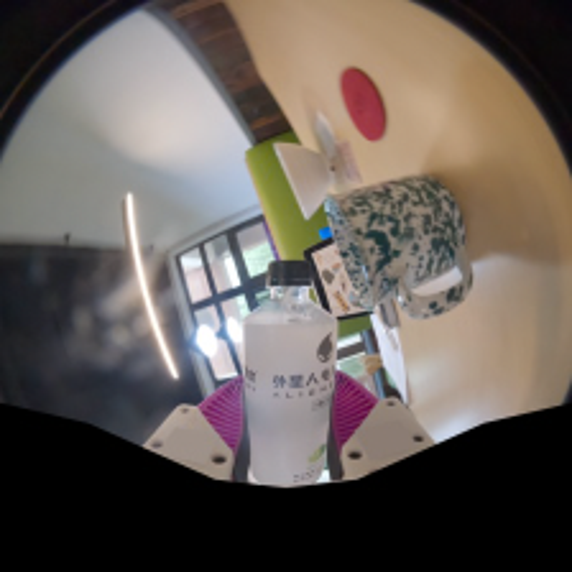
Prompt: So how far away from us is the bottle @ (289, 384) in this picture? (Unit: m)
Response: 0.101 m.

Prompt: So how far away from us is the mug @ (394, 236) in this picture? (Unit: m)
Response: 0.114 m.

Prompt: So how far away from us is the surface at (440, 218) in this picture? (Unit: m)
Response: 0.108 m.

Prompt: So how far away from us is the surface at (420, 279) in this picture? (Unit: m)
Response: 0.120 m.

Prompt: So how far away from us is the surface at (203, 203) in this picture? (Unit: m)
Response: 2.348 m.

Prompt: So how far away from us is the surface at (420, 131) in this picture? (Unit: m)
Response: 0.108 m.

